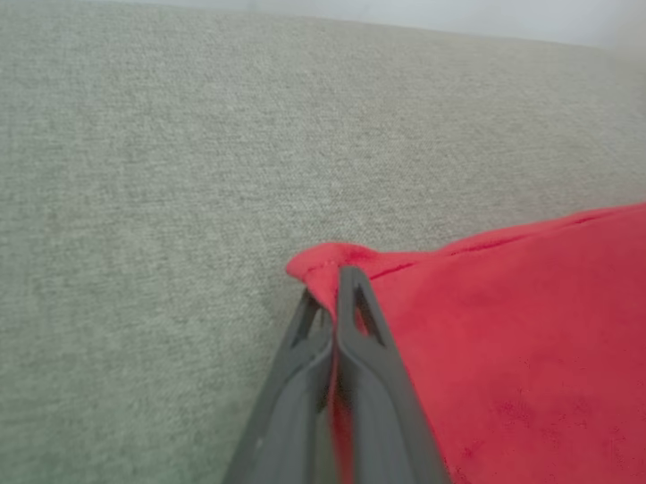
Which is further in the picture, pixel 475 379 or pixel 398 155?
pixel 398 155

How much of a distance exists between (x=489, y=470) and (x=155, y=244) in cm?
9.8

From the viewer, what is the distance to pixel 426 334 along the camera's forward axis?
0.11 m

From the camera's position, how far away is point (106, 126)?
13.9 centimetres

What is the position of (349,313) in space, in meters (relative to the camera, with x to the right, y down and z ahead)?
(0.005, 0.015, 0.089)

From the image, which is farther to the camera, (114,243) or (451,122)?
(451,122)

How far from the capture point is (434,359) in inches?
4.21

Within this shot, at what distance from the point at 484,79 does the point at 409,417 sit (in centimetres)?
23.6

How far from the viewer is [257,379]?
0.10 meters

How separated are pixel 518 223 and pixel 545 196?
3.0 centimetres

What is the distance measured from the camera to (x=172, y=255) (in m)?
0.11

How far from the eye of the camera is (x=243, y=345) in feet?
0.34

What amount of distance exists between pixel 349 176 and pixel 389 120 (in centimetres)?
4.7

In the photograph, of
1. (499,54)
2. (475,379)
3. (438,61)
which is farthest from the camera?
(499,54)

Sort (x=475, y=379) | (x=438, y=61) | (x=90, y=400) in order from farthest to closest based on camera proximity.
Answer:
(x=438, y=61) > (x=475, y=379) > (x=90, y=400)

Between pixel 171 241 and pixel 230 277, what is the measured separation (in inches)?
0.74

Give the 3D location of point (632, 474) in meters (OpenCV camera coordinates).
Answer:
(0.077, 0.058, 0.100)

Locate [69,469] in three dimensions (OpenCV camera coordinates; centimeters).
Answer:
(-4.8, 4.3, 7.8)

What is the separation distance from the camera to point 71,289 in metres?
0.10

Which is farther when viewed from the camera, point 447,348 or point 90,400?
point 447,348

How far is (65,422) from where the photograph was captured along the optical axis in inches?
3.26

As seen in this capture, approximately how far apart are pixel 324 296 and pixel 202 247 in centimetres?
4.0

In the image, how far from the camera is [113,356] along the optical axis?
3.66 inches
